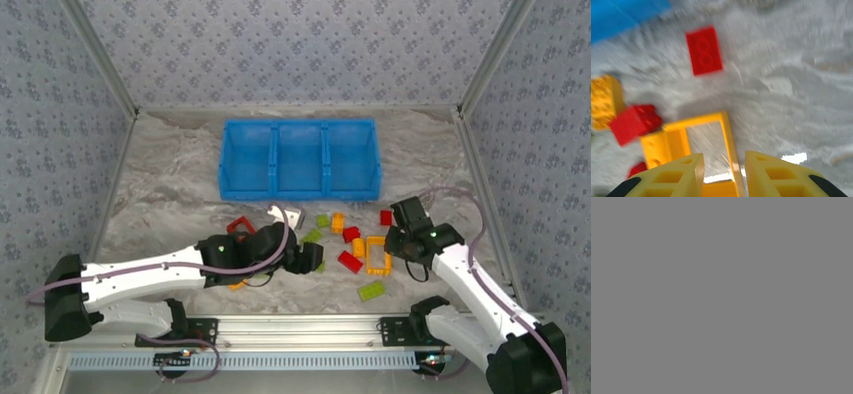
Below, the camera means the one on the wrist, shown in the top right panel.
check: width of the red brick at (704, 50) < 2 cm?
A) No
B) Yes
A
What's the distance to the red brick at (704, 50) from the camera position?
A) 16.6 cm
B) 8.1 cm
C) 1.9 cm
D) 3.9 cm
A
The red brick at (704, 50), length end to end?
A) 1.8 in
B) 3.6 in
A
